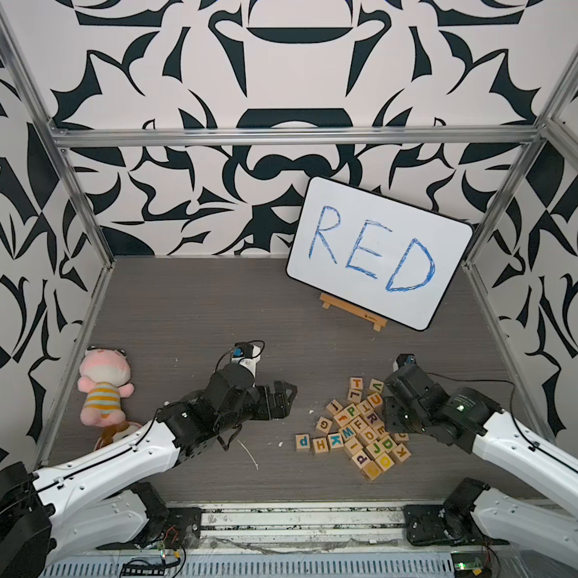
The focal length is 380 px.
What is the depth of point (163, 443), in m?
0.54
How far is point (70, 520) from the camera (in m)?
0.45
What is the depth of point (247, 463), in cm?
84.1
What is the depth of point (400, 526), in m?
0.77
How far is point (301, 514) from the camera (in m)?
0.78
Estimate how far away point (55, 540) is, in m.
0.47
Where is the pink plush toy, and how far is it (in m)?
(106, 373), 0.893 m
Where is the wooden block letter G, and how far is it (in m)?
(323, 426), 0.859 m
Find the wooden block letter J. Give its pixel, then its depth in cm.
(376, 449), 83.1 cm
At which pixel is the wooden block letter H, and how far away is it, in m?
(320, 444), 0.834 m
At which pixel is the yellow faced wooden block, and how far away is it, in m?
(370, 471), 0.803 m
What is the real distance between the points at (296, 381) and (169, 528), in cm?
41.3
